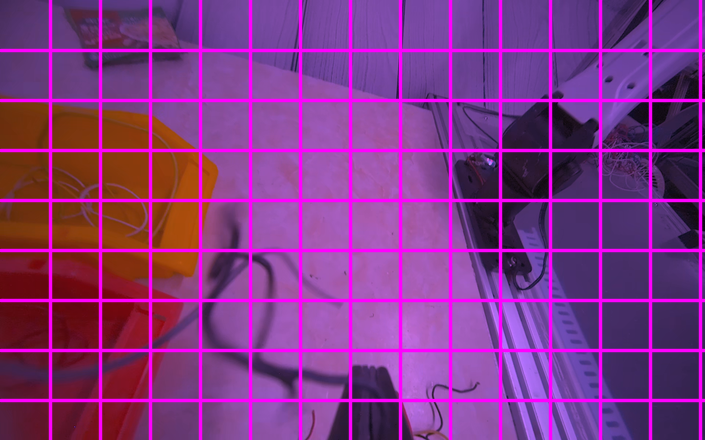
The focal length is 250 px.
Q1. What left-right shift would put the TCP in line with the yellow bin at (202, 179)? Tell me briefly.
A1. 14.9 centimeters to the left.

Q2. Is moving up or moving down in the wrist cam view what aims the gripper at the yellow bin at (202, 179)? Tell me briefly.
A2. I'd say up.

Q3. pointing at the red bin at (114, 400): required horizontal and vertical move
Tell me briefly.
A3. 14.2 centimeters to the left and 5.6 centimeters down, roughly.

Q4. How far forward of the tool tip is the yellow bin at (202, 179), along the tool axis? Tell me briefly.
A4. Around 16.6 centimeters forward.

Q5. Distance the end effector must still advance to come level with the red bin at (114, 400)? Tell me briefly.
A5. Around 2.3 centimeters forward.

